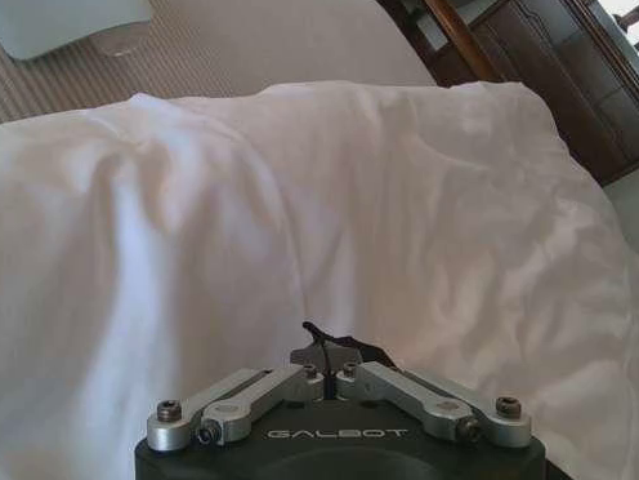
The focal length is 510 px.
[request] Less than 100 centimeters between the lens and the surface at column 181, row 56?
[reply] yes
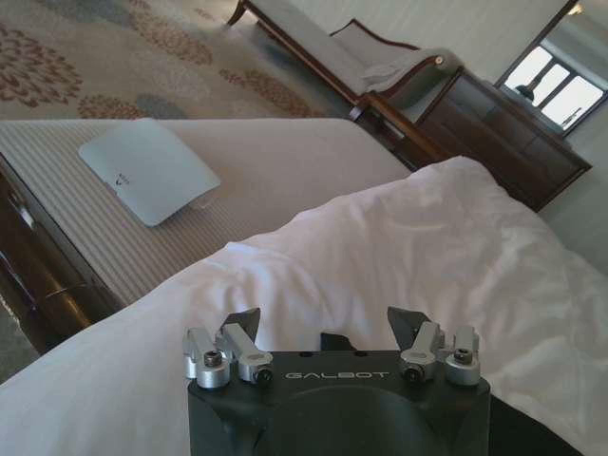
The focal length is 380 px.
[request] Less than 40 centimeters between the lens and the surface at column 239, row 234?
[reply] no
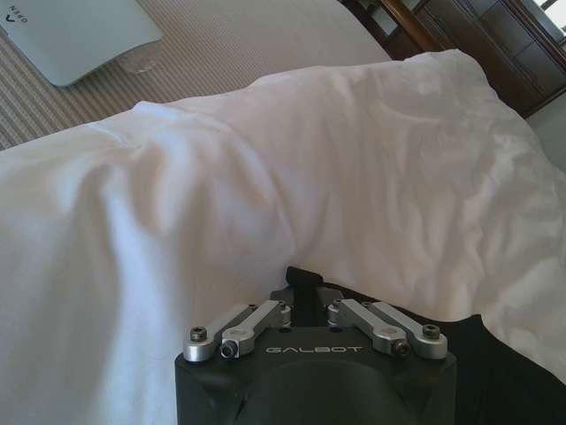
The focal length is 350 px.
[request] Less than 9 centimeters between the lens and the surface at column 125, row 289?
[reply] no
